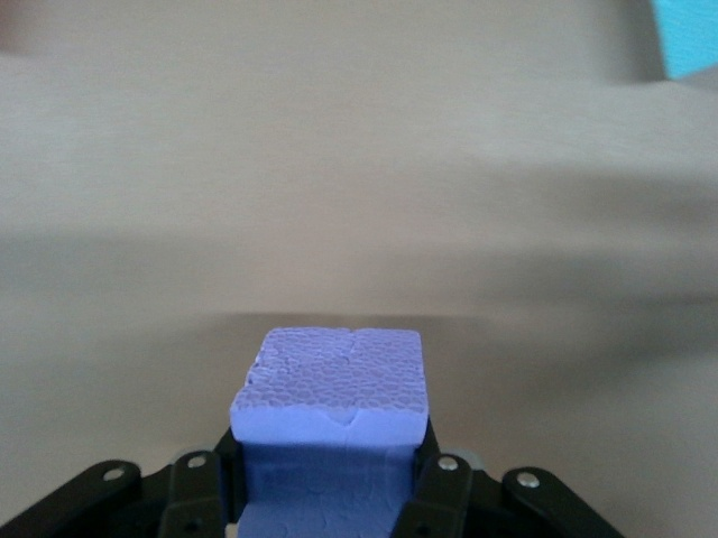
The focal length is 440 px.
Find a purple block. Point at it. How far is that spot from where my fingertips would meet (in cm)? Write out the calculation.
Where the fingertips would meet: pixel (335, 438), depth ≈ 16.4 cm
Purple block: pixel (330, 409), depth ≈ 11.5 cm
Ahead = object depth - fingertip depth = 11.5 - 16.4 = -4.9 cm
Right of the fingertips ≈ 0.2 cm
Down from the fingertips ≈ -2.6 cm
Distance = sqrt(ahead^2 + right^2 + down^2) = sqrt((-4.9)^2 + 0.2^2 + (-2.6)^2) = 5.6 cm
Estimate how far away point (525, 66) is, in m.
0.223
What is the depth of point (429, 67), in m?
0.219
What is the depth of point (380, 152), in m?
0.224
